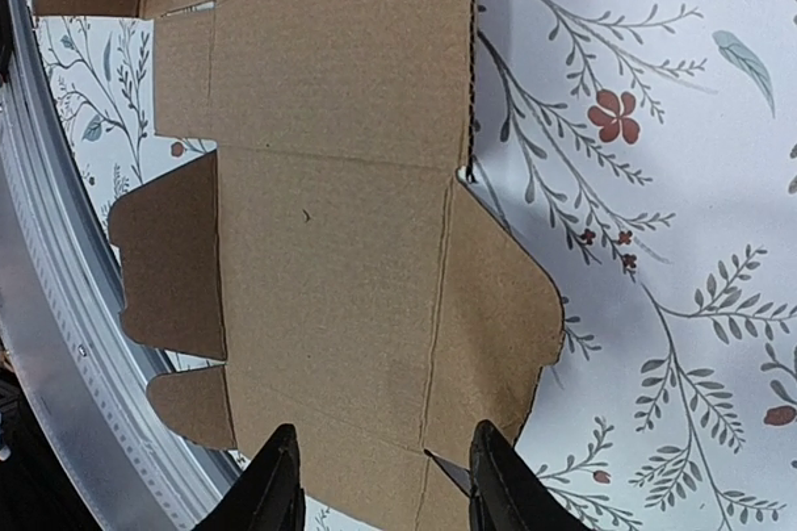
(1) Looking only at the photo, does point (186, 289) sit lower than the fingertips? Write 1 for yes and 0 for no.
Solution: 0
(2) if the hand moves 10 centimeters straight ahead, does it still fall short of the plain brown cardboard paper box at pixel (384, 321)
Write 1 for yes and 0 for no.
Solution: 0
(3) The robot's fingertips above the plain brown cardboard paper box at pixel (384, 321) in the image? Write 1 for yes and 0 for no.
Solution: 0
